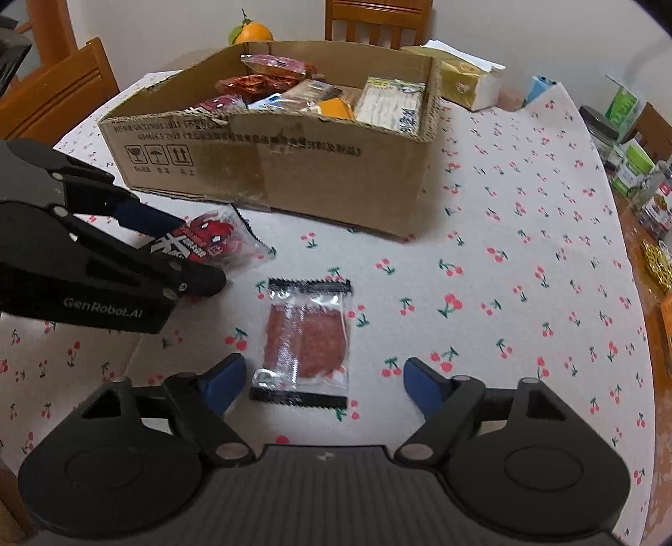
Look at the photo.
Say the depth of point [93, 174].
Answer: 13.9 centimeters
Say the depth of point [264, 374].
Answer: 15.4 centimeters
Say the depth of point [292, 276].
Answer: 18.9 centimeters
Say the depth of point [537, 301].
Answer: 18.3 centimeters
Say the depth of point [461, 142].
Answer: 28.7 centimeters
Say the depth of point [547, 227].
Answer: 22.4 centimeters
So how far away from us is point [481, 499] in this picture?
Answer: 4.0 centimeters
